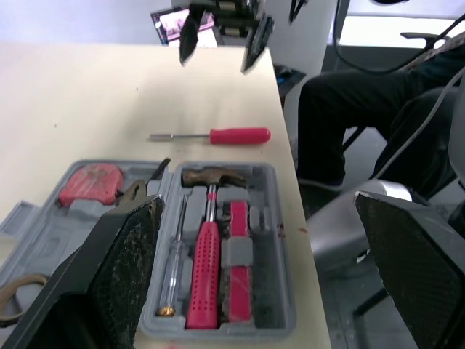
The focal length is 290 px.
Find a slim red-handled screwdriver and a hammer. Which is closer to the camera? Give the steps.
Slim red-handled screwdriver: at (251, 134), depth ≈ 39.4 cm
Hammer: at (202, 318), depth ≈ 21.0 cm
Depths: 21.0 < 39.4
Closer to the camera: hammer
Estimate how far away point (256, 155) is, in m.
0.382
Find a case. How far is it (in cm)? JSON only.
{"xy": [49, 232], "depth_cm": 26.5}
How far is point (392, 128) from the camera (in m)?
0.764
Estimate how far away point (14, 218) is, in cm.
27.6
